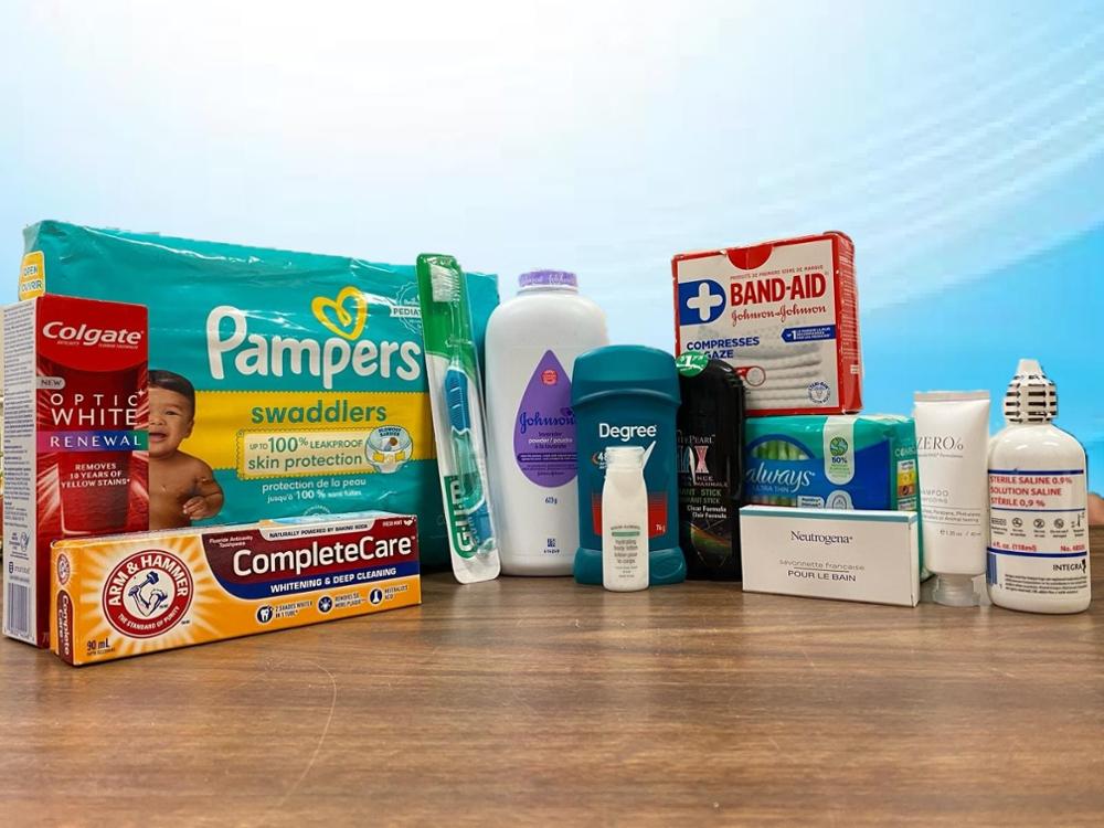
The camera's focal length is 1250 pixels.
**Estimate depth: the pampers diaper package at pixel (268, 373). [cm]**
Somewhere near 79.6 cm.

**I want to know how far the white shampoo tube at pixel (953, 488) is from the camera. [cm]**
Depth: 71.6 cm.

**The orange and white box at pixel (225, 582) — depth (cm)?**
66.2 cm or so.

